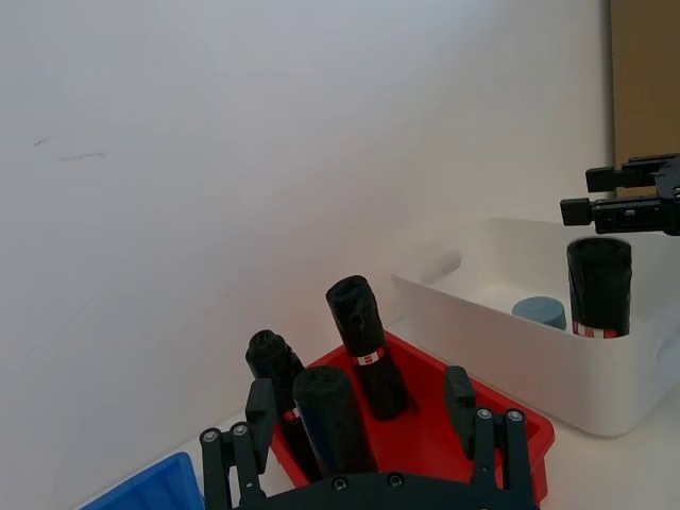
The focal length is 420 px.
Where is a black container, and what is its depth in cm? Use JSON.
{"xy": [332, 420], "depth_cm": 27.6}
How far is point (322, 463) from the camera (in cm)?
29.5
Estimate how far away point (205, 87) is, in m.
0.454
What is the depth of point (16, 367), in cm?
41.3
